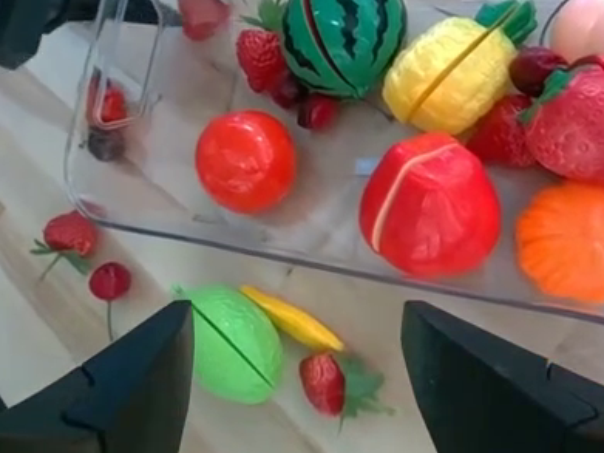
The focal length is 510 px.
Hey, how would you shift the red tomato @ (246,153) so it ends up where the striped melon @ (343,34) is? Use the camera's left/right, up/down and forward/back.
Right: 1.9 inches / up: 2.2 inches / back: 0.6 inches
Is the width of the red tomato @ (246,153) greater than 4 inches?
No
